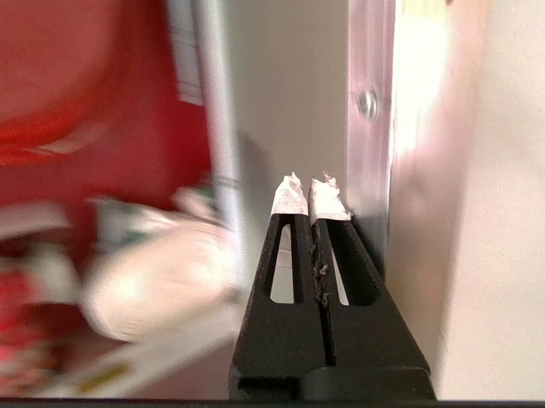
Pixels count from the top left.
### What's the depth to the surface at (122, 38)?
That's 572 mm.

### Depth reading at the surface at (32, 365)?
587 mm, roughly.

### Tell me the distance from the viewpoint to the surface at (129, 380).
Depth: 644 mm.

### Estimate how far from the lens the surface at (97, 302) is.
Approximately 624 mm.

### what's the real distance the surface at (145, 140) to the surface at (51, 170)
Around 172 mm, point to point.

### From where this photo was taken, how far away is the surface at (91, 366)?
About 635 mm.

